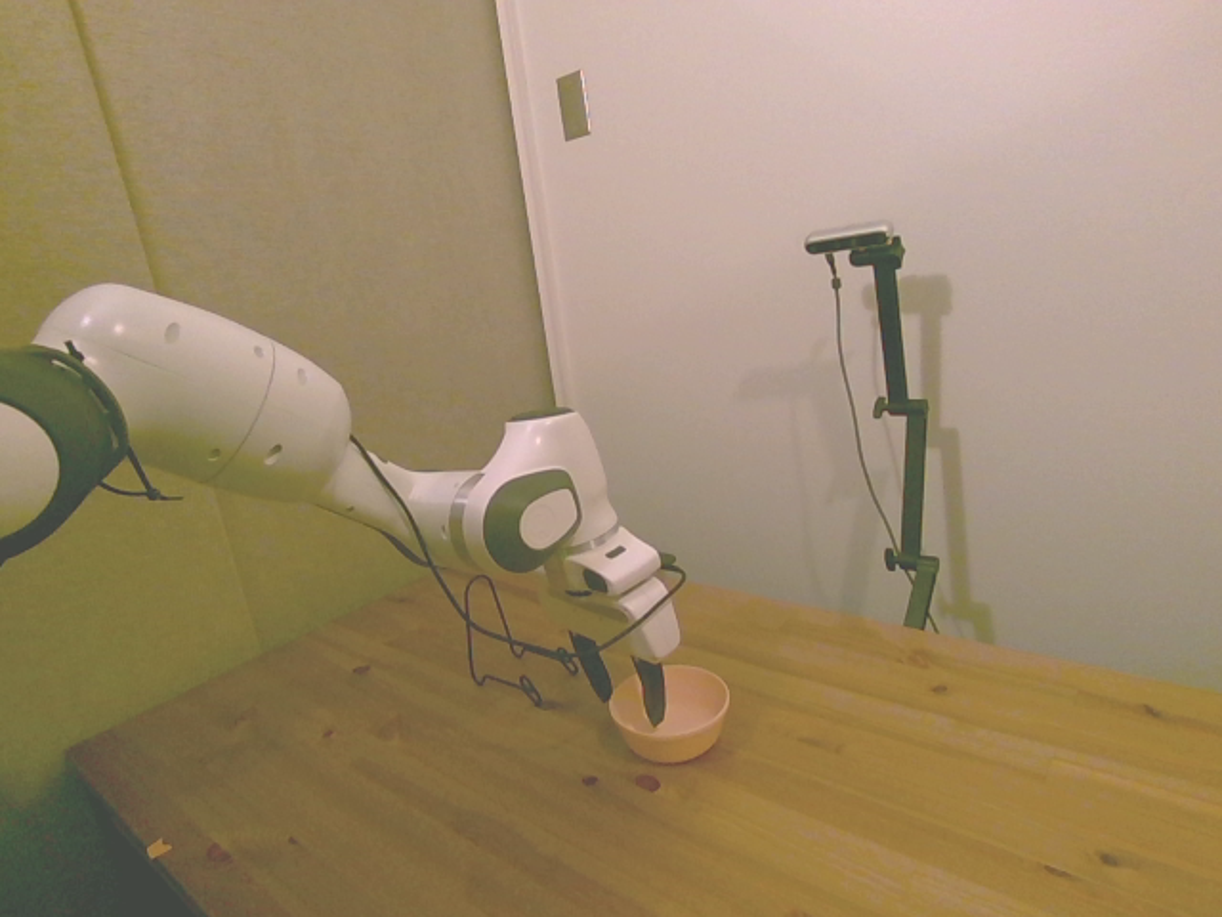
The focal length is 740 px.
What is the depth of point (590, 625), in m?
0.788
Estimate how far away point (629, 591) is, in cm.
71.1
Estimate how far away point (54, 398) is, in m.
0.365
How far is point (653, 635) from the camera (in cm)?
70.8
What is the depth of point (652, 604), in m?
0.709
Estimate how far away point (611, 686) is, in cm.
85.9
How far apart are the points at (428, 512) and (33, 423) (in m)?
0.360
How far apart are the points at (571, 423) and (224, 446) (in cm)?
32.1
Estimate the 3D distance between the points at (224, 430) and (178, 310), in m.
0.078
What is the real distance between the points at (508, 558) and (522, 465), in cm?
8.6
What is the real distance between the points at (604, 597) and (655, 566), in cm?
5.8
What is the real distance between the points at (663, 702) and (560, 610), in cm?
14.8
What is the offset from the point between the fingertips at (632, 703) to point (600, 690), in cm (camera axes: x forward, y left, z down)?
2.2, 3.6, -0.8
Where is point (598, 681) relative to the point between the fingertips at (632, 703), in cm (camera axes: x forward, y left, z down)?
2.0, 3.8, -1.9
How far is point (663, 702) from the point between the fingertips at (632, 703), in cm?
5.3
